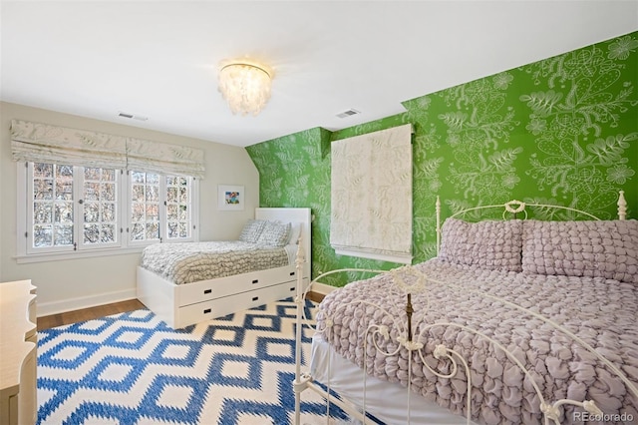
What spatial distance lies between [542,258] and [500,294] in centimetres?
66

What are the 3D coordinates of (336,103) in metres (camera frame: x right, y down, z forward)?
(0.18, -1.10, 2.84)

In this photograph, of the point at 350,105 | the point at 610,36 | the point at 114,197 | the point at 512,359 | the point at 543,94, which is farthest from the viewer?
the point at 114,197

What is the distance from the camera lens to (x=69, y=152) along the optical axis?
3.17m

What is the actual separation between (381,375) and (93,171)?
389cm

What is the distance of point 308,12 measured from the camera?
1538 mm

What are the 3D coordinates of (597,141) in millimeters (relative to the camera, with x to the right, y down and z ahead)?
(1968, -503, 1981)

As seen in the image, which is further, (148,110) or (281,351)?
(148,110)

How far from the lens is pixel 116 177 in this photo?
3.54 meters

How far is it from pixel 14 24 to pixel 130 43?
59 cm

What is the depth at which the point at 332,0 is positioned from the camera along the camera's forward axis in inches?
57.2

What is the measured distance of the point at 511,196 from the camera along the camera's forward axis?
7.75 feet

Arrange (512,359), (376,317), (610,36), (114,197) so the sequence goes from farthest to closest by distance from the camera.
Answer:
(114,197), (610,36), (376,317), (512,359)

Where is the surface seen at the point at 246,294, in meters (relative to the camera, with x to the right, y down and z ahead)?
(-0.83, 0.95, 3.22)

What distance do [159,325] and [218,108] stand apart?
2.30 metres

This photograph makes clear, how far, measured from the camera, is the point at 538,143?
2.22 meters

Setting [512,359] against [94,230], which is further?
[94,230]

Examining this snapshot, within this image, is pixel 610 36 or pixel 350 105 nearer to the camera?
pixel 610 36

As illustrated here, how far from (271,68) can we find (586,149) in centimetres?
237

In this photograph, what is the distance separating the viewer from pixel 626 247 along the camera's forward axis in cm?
168

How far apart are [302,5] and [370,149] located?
1964 millimetres

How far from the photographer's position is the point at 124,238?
11.7 feet

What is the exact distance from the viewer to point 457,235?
2326mm
